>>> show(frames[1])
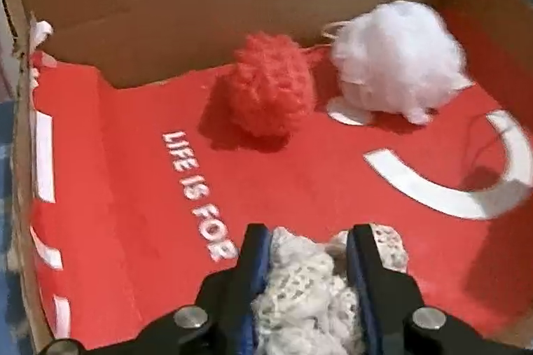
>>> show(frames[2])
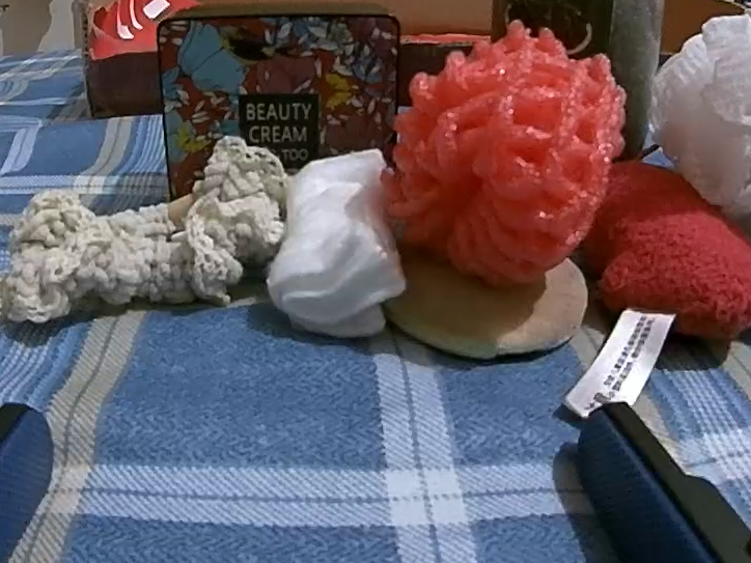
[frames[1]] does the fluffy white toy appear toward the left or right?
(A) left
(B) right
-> B
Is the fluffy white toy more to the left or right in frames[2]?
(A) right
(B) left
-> B
